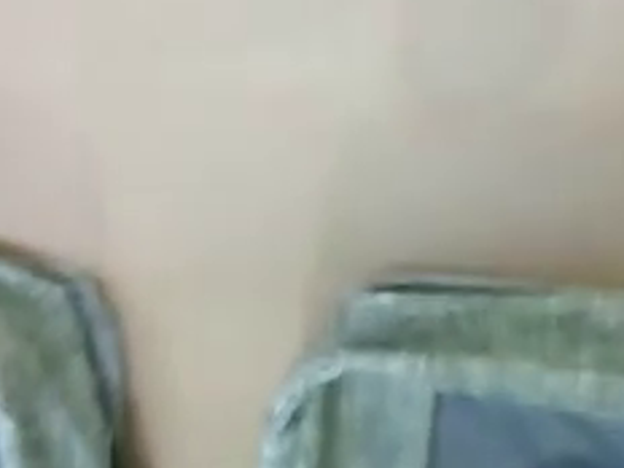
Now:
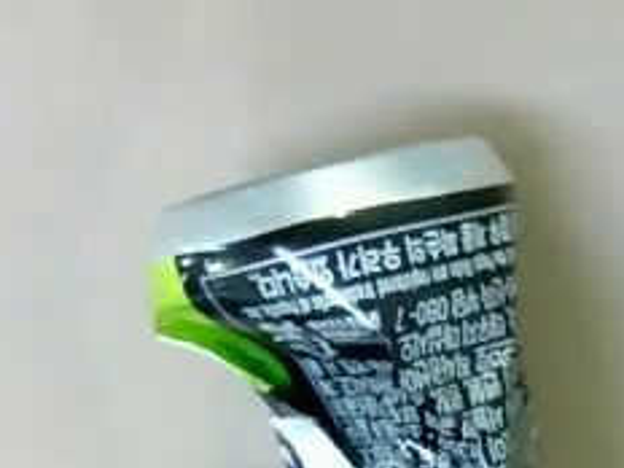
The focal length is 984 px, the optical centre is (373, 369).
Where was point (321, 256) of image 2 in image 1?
out of view
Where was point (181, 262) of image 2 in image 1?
out of view
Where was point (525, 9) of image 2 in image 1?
out of view
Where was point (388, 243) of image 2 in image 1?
out of view
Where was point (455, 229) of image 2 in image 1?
out of view
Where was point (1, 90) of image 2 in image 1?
out of view
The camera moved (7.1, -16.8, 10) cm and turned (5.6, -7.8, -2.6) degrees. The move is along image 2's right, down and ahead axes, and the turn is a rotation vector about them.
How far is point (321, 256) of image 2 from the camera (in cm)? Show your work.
Match in image 1: out of view, so can't triangulate
Estimated depth ≈ 11.2 cm
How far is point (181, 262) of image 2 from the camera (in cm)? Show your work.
Match in image 1: out of view, so can't triangulate
Estimated depth ≈ 11.4 cm
